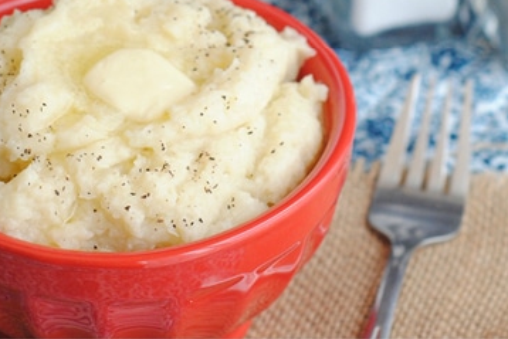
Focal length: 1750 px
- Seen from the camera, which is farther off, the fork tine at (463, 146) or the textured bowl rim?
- the fork tine
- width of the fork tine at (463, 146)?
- 4 mm
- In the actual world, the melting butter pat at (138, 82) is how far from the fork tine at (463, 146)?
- 132 mm
